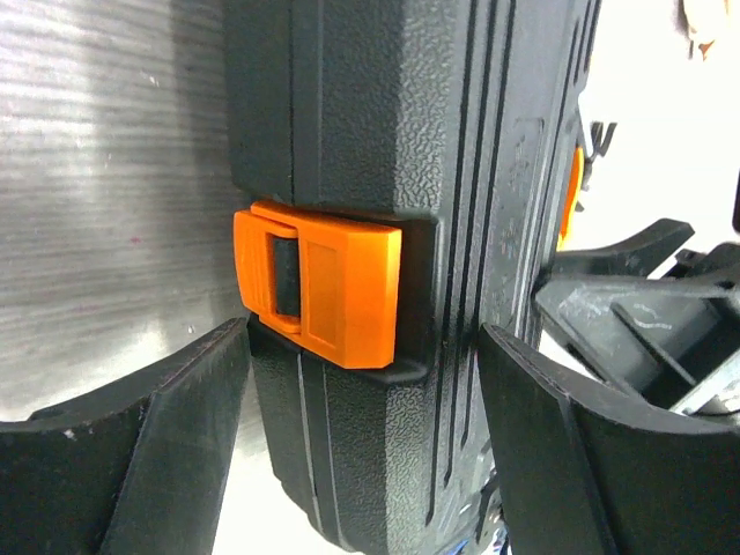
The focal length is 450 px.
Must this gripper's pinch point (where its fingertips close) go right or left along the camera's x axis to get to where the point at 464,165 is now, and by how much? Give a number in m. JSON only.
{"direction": "right", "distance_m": 0.026}

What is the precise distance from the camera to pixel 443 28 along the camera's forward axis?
0.099m

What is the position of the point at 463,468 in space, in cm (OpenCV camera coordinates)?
(3.6, 7.4, 17.7)

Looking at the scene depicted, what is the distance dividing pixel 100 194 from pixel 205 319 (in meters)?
0.056

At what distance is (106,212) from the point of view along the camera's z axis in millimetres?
132

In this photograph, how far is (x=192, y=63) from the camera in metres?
0.136

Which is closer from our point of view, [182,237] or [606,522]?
[606,522]

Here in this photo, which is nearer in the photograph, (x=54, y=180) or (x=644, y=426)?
(x=644, y=426)

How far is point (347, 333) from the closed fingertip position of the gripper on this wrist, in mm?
28

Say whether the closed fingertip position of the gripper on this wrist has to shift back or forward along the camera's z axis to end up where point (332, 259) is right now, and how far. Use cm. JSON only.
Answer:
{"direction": "back", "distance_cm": 3.2}

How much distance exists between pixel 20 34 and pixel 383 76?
3.46 inches

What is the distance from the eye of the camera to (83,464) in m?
0.061

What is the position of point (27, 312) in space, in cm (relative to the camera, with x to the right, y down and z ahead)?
(-9.5, 0.9, 12.5)

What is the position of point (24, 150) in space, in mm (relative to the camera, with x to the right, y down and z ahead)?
(-88, -33, 114)

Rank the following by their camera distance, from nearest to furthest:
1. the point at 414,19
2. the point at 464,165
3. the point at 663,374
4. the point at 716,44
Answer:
the point at 414,19
the point at 464,165
the point at 663,374
the point at 716,44

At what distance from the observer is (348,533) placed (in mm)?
153

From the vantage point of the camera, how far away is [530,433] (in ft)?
0.328

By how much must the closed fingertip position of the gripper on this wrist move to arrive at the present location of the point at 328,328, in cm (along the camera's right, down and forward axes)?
(-0.9, -0.3, -2.4)

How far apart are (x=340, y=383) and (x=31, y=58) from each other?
11.5 centimetres

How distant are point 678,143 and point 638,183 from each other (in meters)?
0.139

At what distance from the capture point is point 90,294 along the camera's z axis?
135 millimetres

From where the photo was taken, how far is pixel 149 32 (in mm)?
126

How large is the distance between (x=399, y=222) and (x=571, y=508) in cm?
7.2

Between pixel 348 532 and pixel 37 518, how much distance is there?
0.116 m

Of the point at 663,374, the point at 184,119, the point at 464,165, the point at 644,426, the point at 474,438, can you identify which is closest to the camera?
the point at 644,426

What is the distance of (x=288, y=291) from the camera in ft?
0.432

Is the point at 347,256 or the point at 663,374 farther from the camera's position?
the point at 663,374
